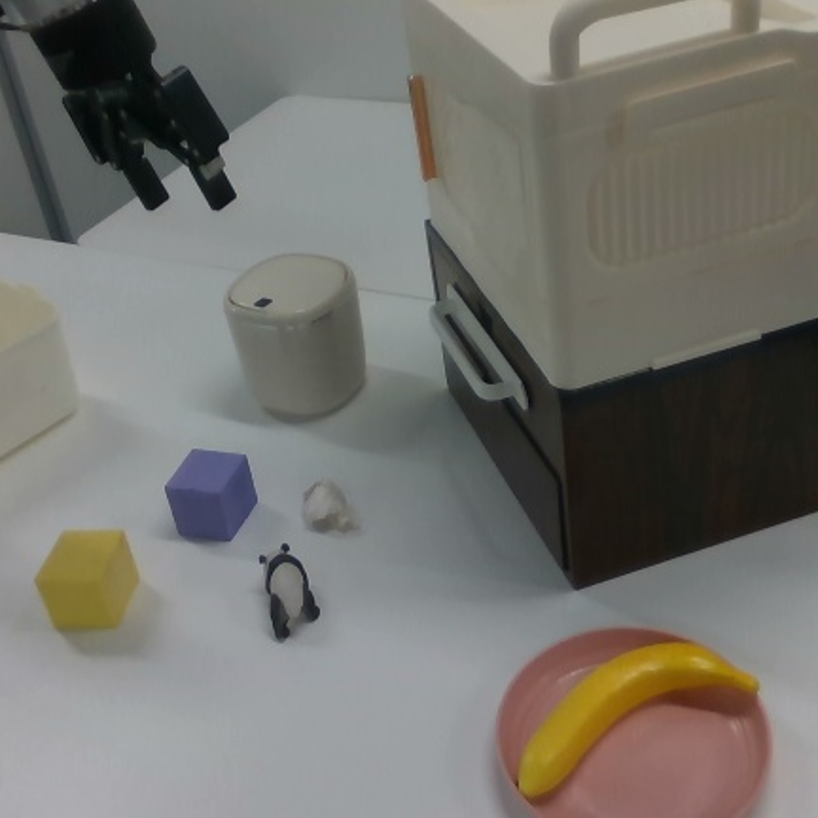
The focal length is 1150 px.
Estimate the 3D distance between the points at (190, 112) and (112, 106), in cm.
8.1
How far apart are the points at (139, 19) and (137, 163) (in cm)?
12.7
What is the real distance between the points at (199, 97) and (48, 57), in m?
0.11
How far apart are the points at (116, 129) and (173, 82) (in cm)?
8.8
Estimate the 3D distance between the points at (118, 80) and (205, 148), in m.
0.08
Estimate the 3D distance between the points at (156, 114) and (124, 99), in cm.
2.8
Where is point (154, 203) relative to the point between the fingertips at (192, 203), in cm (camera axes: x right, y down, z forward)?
-3.5, -0.4, 2.7
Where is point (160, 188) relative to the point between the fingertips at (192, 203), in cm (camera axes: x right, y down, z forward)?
-3.1, -1.6, 2.9
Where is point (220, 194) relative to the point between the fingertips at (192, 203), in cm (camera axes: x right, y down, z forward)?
3.0, 0.0, -4.9
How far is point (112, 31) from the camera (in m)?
0.79
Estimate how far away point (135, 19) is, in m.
0.80
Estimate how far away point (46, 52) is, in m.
0.80
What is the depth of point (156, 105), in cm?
81.1
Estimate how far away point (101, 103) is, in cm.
84.7
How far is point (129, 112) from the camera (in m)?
0.82
